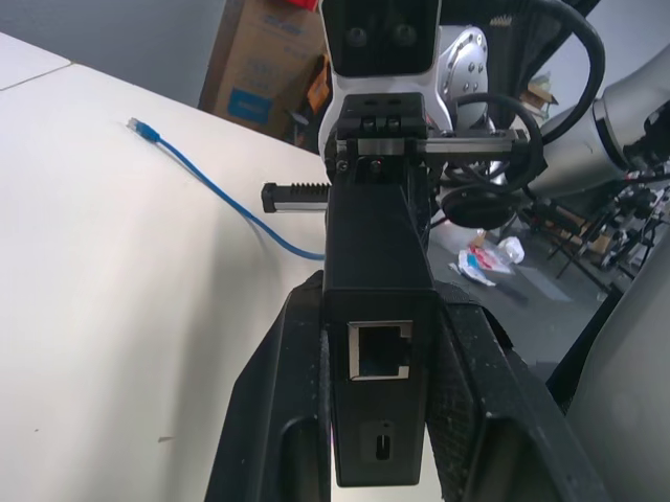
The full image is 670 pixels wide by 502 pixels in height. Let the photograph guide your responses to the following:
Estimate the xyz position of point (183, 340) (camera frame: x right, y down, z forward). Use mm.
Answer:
(-88, 51, 240)

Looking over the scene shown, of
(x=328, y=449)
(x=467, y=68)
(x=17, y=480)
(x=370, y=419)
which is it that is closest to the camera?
(x=328, y=449)

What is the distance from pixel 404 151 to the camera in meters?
0.16

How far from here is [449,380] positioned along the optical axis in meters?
0.07

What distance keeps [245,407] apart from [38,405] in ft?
0.56

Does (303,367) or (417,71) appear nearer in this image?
(303,367)

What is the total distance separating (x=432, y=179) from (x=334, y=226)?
0.288ft

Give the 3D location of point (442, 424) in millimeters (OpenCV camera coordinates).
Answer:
(19, 30, 73)

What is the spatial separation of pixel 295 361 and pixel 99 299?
0.22 m

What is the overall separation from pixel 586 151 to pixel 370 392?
0.28 m

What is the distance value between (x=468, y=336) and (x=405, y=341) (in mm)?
12

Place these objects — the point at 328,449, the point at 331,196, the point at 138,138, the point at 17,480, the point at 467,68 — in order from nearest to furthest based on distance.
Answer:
the point at 328,449 < the point at 331,196 < the point at 17,480 < the point at 467,68 < the point at 138,138

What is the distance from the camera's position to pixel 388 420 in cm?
8.3

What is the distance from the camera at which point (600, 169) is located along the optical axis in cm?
28.9

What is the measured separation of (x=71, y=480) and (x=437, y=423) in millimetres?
163

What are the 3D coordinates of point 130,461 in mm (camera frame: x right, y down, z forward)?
(-89, 91, 177)

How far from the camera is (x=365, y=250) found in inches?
3.38

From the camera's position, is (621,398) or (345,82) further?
(621,398)

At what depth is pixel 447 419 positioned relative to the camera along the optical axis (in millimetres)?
69

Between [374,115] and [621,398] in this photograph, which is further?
[621,398]

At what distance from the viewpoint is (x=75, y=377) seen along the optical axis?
0.643ft

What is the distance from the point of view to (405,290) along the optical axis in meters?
0.07

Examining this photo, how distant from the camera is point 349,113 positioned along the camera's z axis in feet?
0.53
